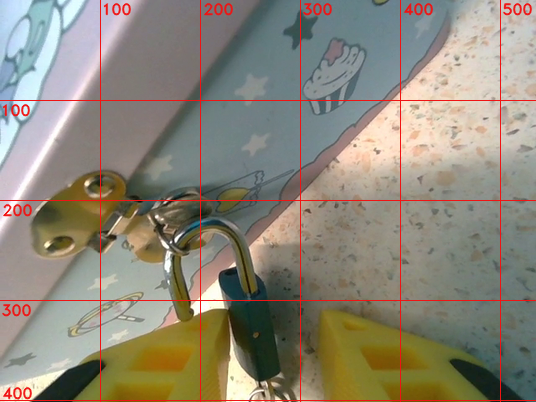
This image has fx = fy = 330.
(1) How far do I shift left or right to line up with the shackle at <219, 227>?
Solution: Left 12 mm
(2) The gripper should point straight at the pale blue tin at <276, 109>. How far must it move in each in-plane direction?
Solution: Right 0 mm, then up 59 mm
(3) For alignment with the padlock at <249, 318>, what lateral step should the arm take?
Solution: Left 6 mm
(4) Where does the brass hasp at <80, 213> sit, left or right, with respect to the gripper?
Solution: Left
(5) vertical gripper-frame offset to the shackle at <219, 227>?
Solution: Up 35 mm
